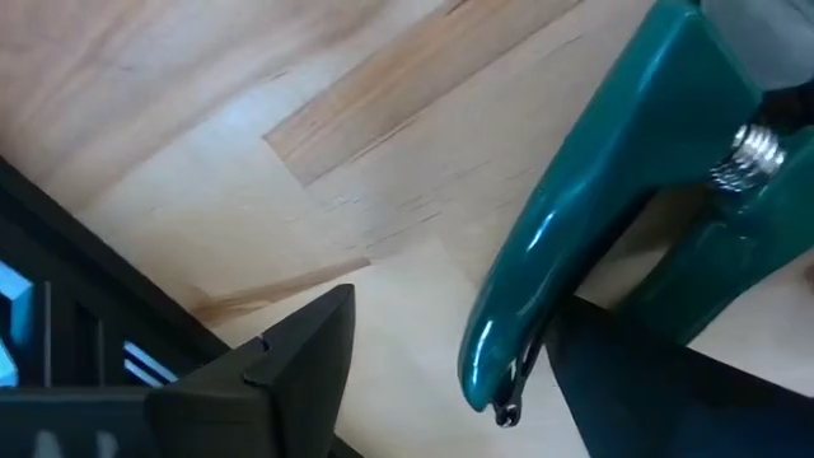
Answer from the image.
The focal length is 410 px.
Please estimate the fingertips' distance from the pruning shears at pixel (560, 216). 2.0 inches
